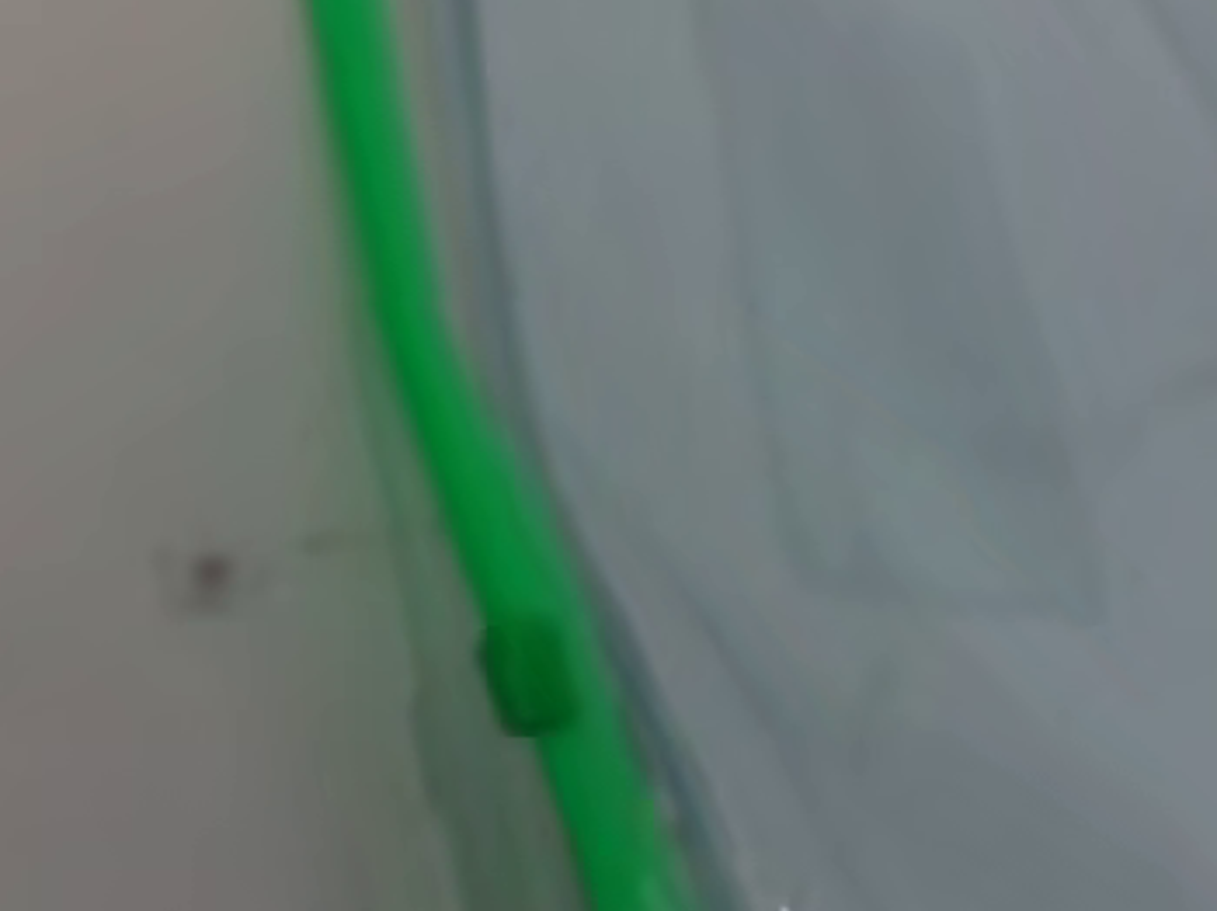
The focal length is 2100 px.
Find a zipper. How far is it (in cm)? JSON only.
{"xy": [432, 394], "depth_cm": 23.0}
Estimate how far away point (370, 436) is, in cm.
22.2
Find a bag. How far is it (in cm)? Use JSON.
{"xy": [975, 325], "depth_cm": 30.4}
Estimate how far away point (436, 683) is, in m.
0.216
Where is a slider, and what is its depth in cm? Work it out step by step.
Location: (526, 676)
Opposite edges: (510, 620), (542, 734)
Size in the image = sqrt((542 - 510)^2 + (734 - 620)^2) = 118 px
Actual size: about 1.3 cm
Distance from the camera = focal length * actual size / size in the image = 2100 * 1.3 / 118 = 23.1 cm
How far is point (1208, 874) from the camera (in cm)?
29.4
